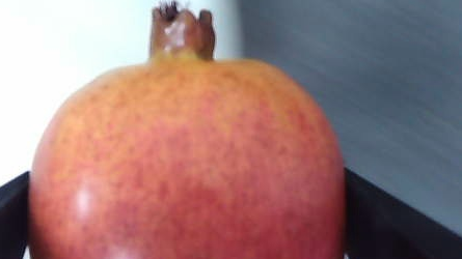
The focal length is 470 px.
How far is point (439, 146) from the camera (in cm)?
18.2
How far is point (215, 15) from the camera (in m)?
0.177
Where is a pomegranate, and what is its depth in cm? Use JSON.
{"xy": [187, 185], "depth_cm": 8.8}
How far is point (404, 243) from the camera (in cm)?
9.1
